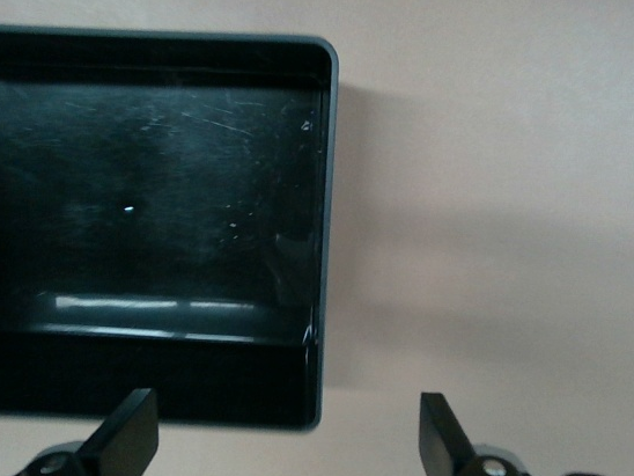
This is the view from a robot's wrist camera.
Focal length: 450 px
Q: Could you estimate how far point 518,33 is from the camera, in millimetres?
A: Looks like 319 mm.
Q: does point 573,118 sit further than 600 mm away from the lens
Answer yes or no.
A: No.
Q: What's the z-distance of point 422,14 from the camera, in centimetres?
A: I'd estimate 31.8 cm.
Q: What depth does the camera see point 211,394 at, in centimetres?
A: About 31.6 cm from the camera.
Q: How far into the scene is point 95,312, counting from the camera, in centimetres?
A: 38.4 cm.
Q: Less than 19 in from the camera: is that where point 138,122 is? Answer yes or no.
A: Yes.
